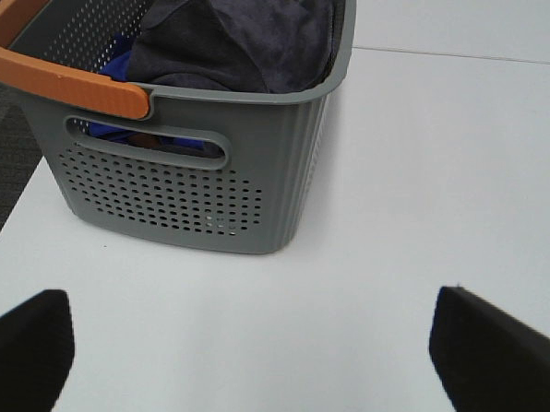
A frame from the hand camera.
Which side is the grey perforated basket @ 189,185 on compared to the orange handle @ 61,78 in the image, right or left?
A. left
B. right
B. right
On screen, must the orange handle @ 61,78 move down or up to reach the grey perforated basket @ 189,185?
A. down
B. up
A. down
